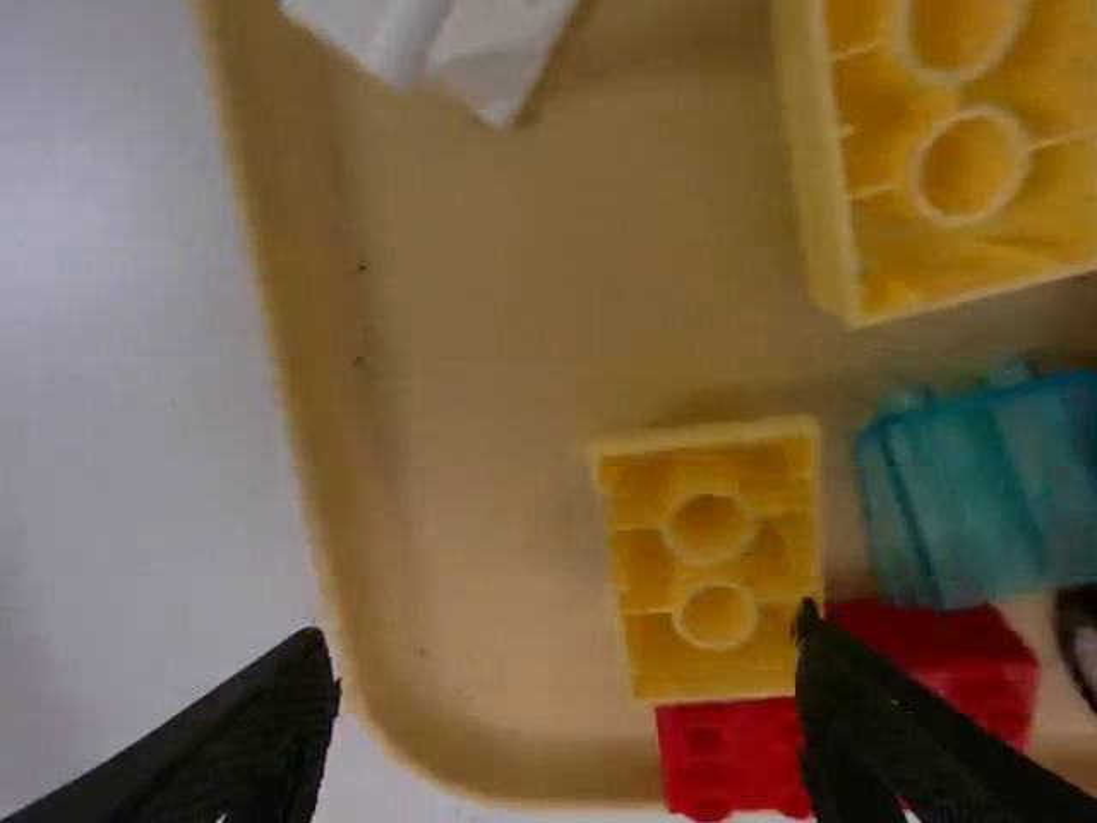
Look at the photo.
Q: How much jaw opening does the small yellow block at (719, 568) require?
A: ~1.3 in.
Q: ok so the larger yellow block at (960, 163) and the small yellow block at (719, 568), which one is further away from the camera in this shot
A: The small yellow block.
Q: Estimate the distance from the camera to the translucent teal block at (977, 489).
A: ~4.1 in.
